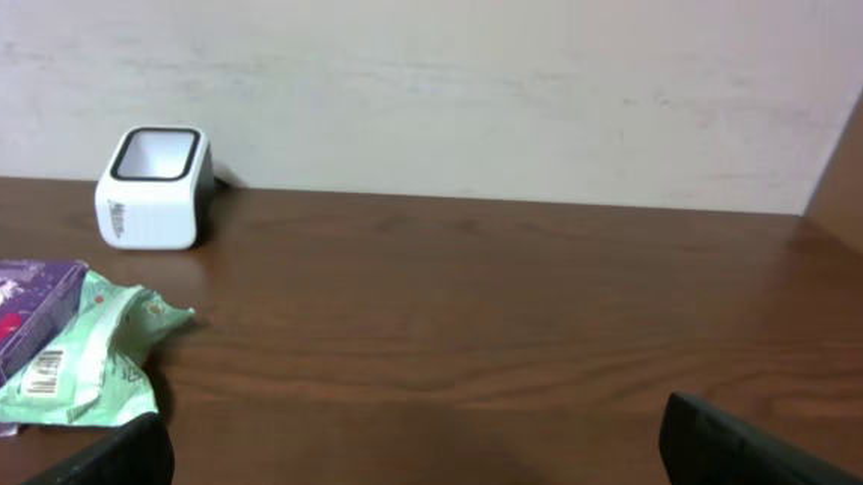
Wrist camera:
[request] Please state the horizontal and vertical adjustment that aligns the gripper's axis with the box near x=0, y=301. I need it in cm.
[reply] left by 24cm / down by 7cm
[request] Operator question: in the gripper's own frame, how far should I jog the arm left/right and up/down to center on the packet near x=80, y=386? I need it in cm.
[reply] left by 18cm / down by 10cm
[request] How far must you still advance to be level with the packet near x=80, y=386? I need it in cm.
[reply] around 14cm
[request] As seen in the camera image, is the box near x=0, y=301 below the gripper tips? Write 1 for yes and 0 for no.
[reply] 0
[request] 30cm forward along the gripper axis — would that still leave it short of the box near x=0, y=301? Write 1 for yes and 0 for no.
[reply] 0
